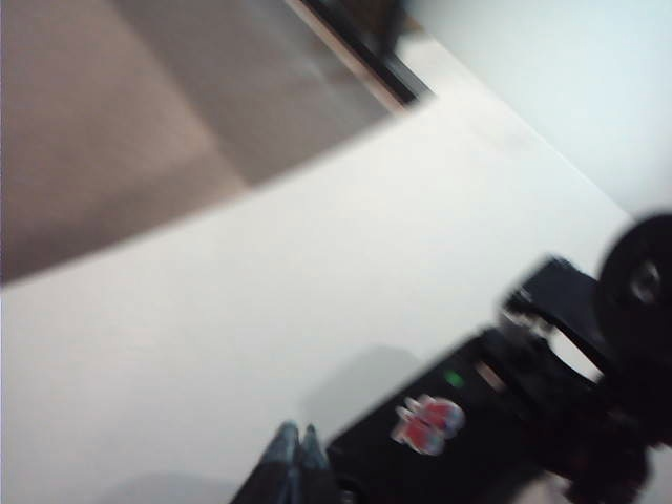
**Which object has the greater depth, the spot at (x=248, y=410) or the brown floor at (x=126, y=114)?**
the brown floor at (x=126, y=114)

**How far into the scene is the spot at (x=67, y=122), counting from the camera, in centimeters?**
129.2cm

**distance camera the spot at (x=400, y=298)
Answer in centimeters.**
39.5cm

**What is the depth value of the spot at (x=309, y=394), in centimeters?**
33.5cm

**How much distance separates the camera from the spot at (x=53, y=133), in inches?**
49.6in

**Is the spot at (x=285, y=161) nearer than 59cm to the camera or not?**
no

